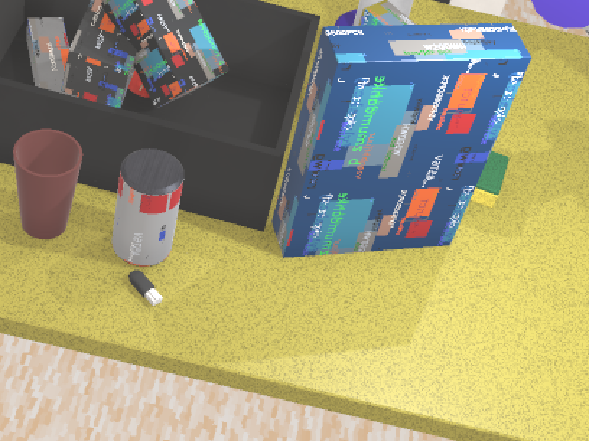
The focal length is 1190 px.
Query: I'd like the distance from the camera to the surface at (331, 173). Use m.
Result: Roughly 1.25 m.
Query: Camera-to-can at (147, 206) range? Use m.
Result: Looks like 1.21 m.
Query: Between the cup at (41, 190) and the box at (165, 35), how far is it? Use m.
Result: 0.22 m or so.
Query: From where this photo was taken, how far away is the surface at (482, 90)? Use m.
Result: Around 1.21 m.
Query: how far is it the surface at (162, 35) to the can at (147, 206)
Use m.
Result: Close to 0.20 m.
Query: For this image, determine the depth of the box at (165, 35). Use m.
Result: About 1.29 m from the camera.
